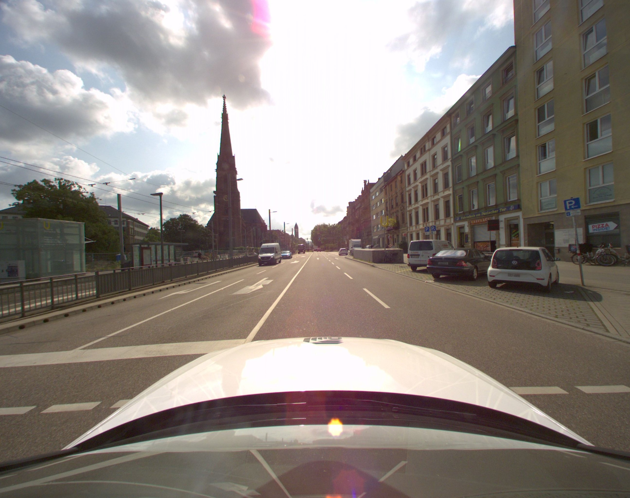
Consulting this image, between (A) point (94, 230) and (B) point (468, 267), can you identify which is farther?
(A) point (94, 230)

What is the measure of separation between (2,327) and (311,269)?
587 inches

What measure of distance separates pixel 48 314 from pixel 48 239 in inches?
620

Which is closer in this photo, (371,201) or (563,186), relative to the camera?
(563,186)

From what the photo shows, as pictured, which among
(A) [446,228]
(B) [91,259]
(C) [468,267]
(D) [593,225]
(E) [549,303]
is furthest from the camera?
(A) [446,228]

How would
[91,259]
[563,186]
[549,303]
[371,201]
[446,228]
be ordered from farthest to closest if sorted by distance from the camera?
[371,201] → [446,228] → [91,259] → [563,186] → [549,303]

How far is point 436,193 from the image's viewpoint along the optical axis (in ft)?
105

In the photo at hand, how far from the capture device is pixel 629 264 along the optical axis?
12.5m

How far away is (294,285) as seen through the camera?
10.1 m

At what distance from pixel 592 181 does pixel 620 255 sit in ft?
14.8

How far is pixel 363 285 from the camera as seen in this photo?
9.98 metres

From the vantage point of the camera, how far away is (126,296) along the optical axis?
9160mm

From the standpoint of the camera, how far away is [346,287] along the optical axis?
944cm

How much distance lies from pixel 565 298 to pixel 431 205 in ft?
96.4

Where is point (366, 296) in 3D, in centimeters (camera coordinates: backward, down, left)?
(-763, 155, -151)

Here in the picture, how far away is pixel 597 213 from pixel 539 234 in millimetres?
5343

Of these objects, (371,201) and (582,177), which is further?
(371,201)

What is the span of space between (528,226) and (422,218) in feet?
57.7

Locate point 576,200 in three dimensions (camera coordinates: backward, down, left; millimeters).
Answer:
(-15014, -2924, -16359)

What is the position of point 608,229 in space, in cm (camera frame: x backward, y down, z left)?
(-1337, -100, -1642)

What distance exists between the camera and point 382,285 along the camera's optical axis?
32.4 ft

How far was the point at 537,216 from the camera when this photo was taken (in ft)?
57.8

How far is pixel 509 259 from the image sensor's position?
8283mm
